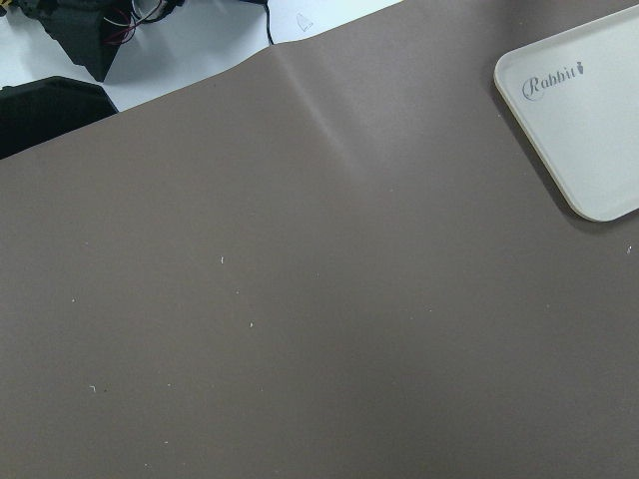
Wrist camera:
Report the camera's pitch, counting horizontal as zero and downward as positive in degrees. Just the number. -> 73
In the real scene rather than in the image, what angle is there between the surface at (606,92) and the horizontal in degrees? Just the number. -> 1
